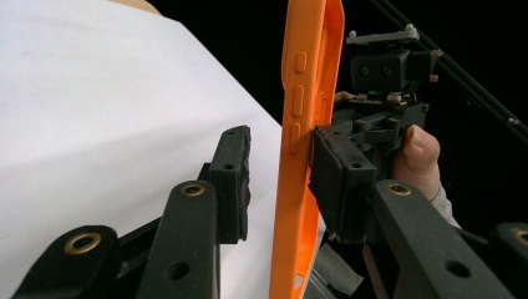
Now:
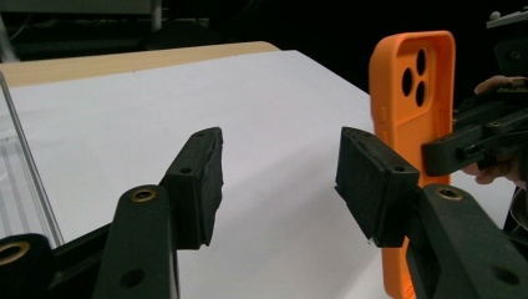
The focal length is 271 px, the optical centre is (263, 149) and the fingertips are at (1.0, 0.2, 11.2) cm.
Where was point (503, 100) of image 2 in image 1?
[354, 108]
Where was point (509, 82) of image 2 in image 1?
[354, 97]
